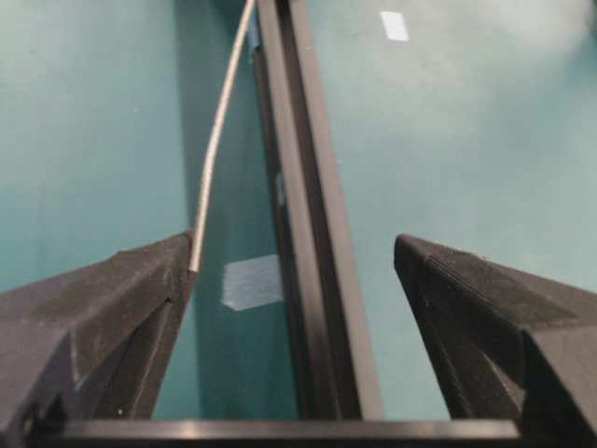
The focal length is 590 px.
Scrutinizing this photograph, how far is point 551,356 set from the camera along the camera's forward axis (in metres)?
0.090

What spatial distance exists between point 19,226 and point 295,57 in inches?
4.54

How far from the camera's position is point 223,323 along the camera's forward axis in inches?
7.94

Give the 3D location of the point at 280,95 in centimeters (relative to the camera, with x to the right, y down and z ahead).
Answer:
(-0.3, -4.4, 21.0)

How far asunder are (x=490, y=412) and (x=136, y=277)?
0.077 meters

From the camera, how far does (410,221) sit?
0.789 feet

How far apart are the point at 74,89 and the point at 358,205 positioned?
0.120 meters

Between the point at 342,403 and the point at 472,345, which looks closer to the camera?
the point at 472,345

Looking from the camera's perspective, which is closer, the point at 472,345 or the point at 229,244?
the point at 472,345

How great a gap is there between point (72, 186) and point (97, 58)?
0.197ft

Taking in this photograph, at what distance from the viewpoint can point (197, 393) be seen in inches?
7.46

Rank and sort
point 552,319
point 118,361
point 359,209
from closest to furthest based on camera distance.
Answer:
point 552,319, point 118,361, point 359,209

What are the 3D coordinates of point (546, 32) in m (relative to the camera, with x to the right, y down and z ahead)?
(0.139, -0.101, 0.319)

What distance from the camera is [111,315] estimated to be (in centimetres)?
10.2

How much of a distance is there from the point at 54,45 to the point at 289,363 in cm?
15.6

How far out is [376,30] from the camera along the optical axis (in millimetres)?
287

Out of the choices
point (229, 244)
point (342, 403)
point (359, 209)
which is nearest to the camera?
point (342, 403)

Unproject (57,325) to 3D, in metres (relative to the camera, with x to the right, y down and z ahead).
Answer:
(-0.035, 0.016, 0.091)

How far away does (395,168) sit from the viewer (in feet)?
0.825

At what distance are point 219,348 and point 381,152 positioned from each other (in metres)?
0.110

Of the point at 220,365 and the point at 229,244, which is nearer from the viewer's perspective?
the point at 220,365

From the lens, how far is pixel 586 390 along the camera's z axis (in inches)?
3.24

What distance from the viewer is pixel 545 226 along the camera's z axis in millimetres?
257
